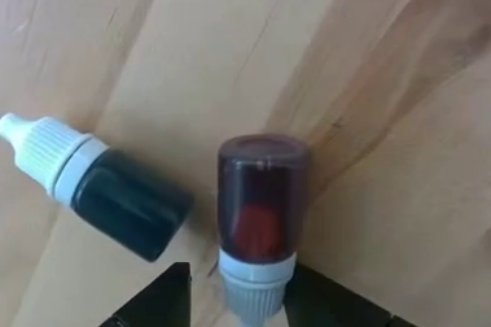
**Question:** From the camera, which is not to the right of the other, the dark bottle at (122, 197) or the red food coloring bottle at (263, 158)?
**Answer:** the dark bottle

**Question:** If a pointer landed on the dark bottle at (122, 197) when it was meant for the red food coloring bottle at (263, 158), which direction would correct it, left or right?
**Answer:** right

